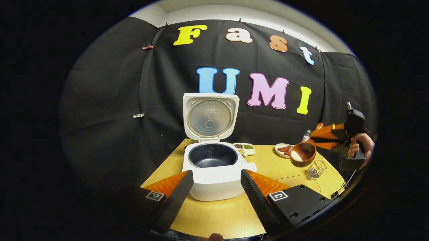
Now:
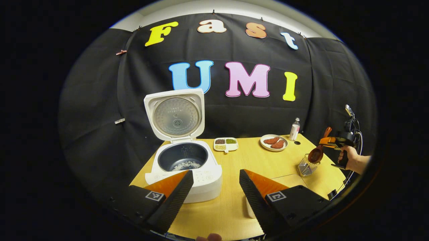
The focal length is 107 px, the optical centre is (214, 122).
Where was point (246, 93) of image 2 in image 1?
[266, 104]
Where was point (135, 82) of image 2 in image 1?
[160, 79]
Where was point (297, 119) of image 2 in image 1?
[309, 131]
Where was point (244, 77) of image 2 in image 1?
[265, 89]
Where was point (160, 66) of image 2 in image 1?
[187, 67]
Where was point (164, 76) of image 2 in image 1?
[191, 78]
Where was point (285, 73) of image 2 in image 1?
[301, 87]
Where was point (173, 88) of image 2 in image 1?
[199, 91]
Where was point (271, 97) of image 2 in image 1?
[287, 109]
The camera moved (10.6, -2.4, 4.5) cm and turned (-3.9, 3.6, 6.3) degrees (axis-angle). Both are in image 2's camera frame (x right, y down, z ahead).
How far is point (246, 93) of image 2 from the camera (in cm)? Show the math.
Match in image 1: (266, 104)
Lens distortion: too large to triangulate
Depth ≈ 74.2 cm
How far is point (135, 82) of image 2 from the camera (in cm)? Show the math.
Match in image 1: (160, 79)
Lens distortion: too large to triangulate
Depth ≈ 64.1 cm
